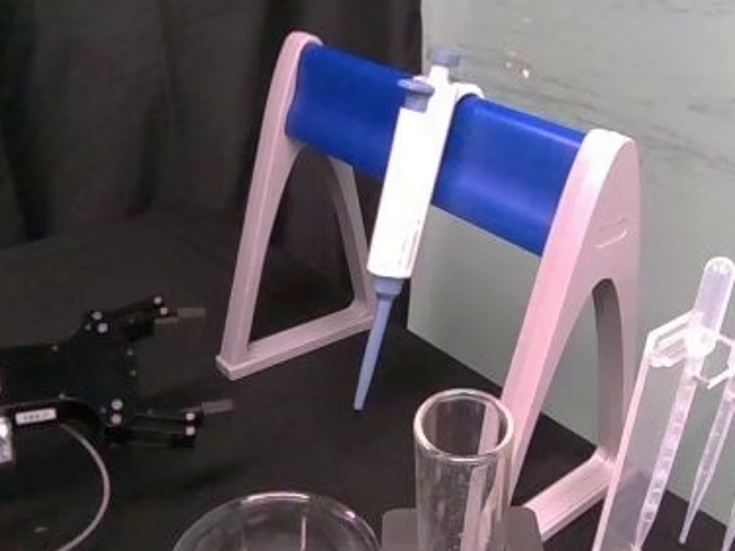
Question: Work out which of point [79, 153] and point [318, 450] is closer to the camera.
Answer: point [318, 450]

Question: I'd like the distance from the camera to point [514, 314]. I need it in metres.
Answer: 1.03

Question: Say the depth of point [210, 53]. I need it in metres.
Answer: 0.90

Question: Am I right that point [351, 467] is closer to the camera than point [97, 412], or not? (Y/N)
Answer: N

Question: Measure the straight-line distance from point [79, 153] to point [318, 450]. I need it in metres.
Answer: 0.48

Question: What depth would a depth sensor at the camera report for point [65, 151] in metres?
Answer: 0.86

